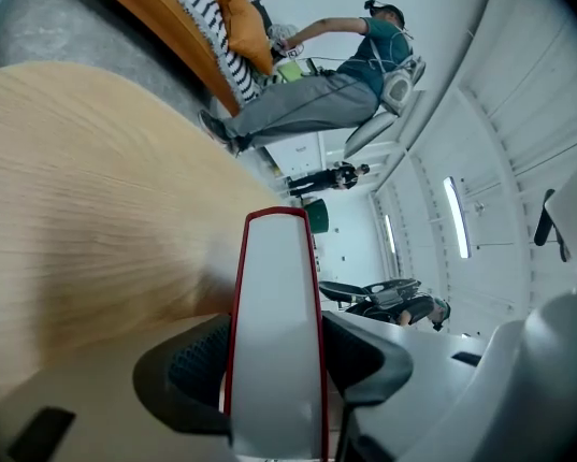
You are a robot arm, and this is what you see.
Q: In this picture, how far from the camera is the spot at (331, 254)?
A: about 4.93 m
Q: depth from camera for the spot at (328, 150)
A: about 2.96 m
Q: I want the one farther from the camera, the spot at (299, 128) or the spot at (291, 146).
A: the spot at (291, 146)
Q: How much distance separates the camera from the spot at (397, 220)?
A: about 4.22 m
